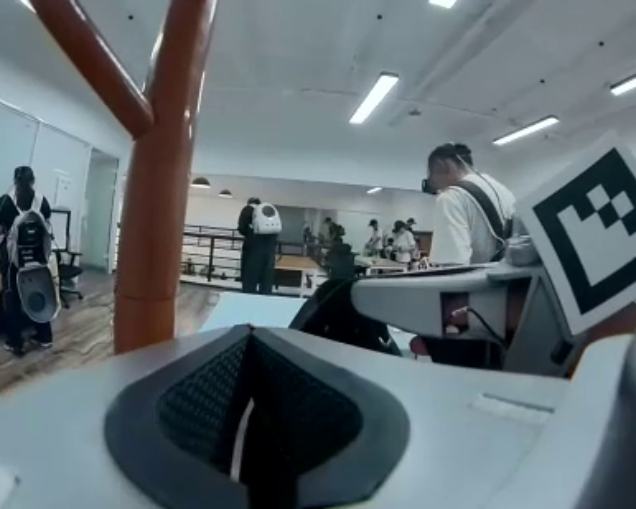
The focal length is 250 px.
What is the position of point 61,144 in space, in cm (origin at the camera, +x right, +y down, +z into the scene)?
(-337.3, -137.7, 197.5)

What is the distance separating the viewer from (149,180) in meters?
0.09

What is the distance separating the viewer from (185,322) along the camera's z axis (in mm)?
2635

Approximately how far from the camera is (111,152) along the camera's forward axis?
120.03 inches

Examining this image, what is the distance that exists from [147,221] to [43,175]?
3820 millimetres

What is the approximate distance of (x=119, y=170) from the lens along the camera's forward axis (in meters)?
3.37

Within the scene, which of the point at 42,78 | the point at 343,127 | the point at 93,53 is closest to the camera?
the point at 93,53

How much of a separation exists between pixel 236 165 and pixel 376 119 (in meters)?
2.81

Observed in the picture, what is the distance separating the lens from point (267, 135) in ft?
13.45

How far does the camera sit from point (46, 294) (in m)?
1.27

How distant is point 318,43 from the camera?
245.6 centimetres

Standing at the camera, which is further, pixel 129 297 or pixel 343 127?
pixel 343 127

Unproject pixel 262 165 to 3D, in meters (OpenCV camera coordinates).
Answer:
(-0.958, -1.599, 4.196)

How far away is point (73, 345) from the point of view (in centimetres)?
150.3

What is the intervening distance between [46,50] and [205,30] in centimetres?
387.4

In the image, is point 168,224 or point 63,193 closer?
point 168,224

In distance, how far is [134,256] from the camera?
0.09 metres

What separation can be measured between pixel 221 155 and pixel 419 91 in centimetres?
354.7

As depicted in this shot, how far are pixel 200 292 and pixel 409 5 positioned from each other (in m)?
4.79

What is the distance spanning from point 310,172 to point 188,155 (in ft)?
14.77

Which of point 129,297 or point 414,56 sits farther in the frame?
point 414,56

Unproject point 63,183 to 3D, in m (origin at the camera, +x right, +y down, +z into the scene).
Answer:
(-3.455, -0.852, 2.189)

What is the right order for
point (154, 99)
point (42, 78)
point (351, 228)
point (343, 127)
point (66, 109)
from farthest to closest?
point (351, 228), point (343, 127), point (66, 109), point (42, 78), point (154, 99)
